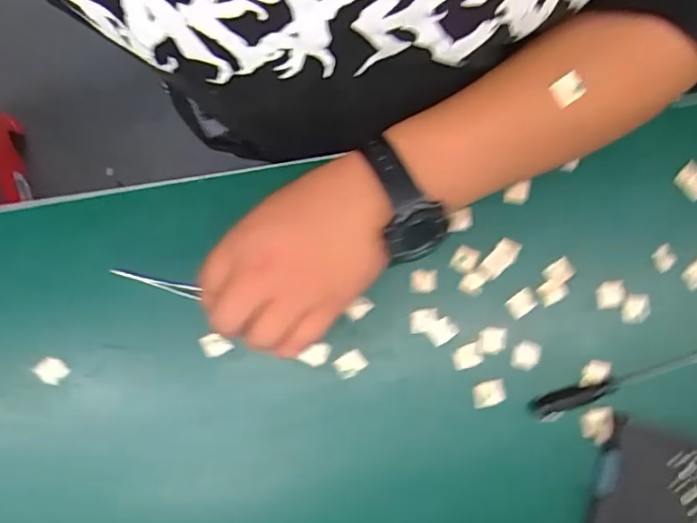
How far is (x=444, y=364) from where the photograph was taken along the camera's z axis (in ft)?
1.317

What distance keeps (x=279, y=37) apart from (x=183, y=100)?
0.891ft

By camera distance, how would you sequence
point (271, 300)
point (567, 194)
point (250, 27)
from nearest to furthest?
point (250, 27) → point (271, 300) → point (567, 194)

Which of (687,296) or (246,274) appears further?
(687,296)

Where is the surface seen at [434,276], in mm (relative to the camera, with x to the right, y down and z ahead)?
(63, 11, 407)

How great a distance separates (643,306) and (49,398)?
1.448ft

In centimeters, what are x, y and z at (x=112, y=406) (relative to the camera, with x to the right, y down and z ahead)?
(-17.3, 10.6, 40.4)

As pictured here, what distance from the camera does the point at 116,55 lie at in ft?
3.249

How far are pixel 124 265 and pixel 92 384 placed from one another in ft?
0.296

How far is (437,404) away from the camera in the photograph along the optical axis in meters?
0.397

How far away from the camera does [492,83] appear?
346 mm

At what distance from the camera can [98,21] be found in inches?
12.54

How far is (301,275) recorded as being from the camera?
1.075ft

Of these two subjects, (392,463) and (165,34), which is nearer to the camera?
(165,34)

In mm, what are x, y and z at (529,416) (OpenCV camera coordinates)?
(130, 112, 396)

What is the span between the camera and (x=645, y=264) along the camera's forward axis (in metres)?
0.413

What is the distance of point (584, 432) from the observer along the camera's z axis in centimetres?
39.7

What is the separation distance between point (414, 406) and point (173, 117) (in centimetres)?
80.6

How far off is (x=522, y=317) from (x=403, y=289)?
0.090 metres

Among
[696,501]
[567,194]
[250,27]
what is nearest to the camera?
[250,27]

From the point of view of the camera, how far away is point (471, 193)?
355 mm

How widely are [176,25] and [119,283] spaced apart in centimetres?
19.1

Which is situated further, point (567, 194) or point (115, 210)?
point (567, 194)
